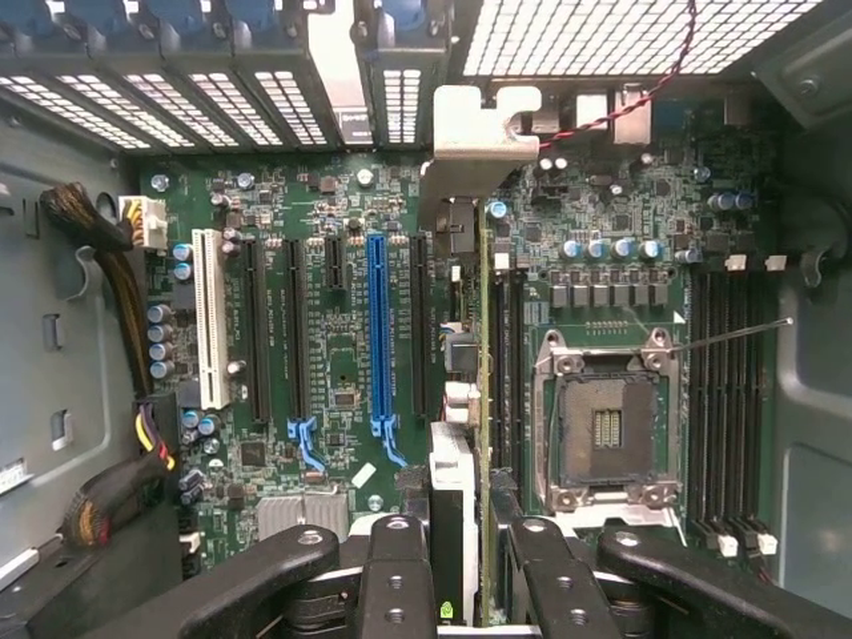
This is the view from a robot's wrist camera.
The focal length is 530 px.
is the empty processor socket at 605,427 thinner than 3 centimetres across no
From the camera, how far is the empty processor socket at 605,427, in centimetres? 27.0 centimetres
